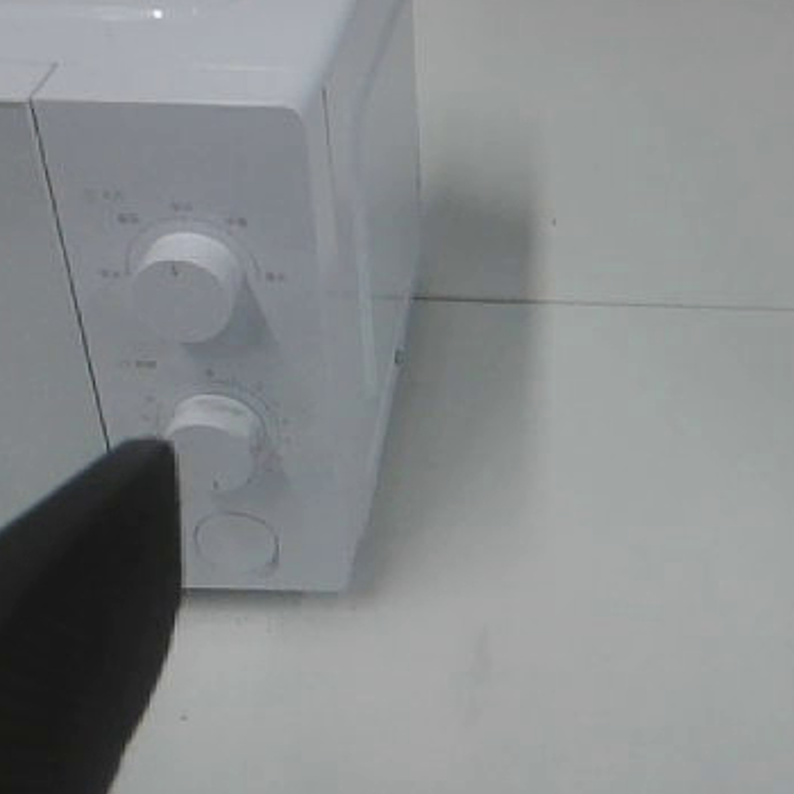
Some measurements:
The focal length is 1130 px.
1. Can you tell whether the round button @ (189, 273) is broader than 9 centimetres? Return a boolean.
false
